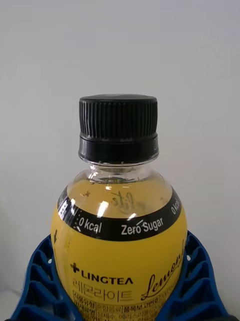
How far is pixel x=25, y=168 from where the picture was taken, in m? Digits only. 0.393
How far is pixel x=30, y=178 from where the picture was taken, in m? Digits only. 0.393
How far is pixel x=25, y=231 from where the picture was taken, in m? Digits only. 0.424
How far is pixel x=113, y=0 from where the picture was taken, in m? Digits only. 0.269
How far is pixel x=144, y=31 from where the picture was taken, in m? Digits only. 0.261
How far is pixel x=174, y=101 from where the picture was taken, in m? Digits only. 0.264
